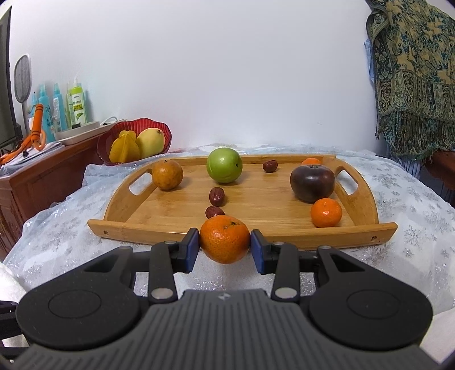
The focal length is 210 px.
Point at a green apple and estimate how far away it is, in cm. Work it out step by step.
Pixel: (225, 166)
Opposite edges: (206, 165), (242, 165)
Size in the image = 242 - 206 = 36 px
Real size ≈ 5.8 cm
Distance from the camera = focal length × real size / size in the image = 210 × 5.8 / 36 = 33.8 cm
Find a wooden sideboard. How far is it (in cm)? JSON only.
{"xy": [45, 183], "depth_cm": 36.8}
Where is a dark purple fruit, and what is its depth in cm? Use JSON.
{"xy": [313, 181], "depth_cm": 26.0}
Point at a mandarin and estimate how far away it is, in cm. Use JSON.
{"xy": [223, 235], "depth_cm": 13.3}
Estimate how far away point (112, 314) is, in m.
0.043
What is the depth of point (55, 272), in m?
0.193
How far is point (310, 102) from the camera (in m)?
0.644
